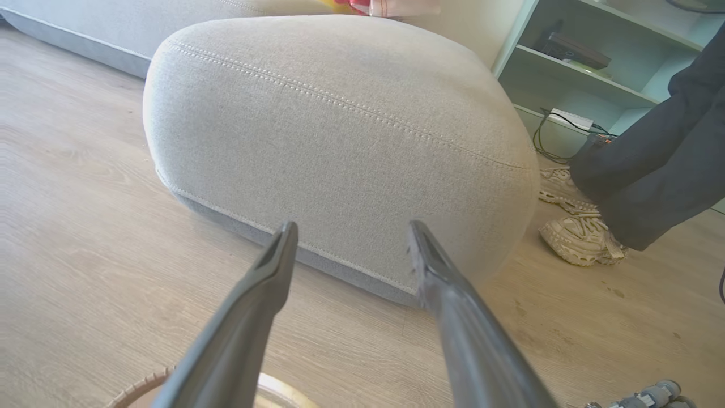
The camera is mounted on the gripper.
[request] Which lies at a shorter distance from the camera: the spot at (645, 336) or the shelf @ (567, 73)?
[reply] the spot at (645, 336)
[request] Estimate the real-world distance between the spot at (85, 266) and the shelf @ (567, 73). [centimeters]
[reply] 182.9 cm
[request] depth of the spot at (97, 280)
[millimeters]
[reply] 415 mm
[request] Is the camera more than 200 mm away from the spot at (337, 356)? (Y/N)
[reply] Y
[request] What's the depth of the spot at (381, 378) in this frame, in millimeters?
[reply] 419 mm
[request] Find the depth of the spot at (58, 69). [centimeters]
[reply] 84.6 cm
